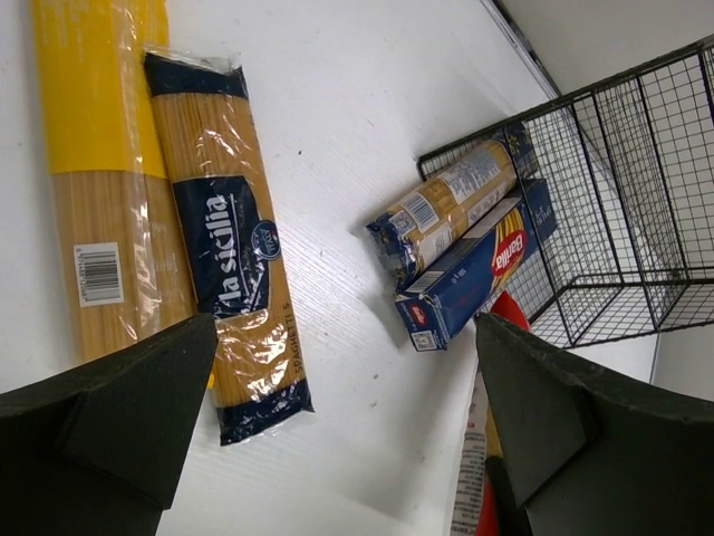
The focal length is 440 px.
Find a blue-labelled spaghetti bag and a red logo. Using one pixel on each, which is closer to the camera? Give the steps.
Blue-labelled spaghetti bag: at (199, 103), depth ≈ 30.6 cm
Red logo: at (509, 254), depth ≈ 46.7 cm
Comparison: 30.6 < 46.7
Closer to the camera: blue-labelled spaghetti bag
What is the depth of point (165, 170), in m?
0.30
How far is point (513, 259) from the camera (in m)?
0.47
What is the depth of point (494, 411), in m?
0.13
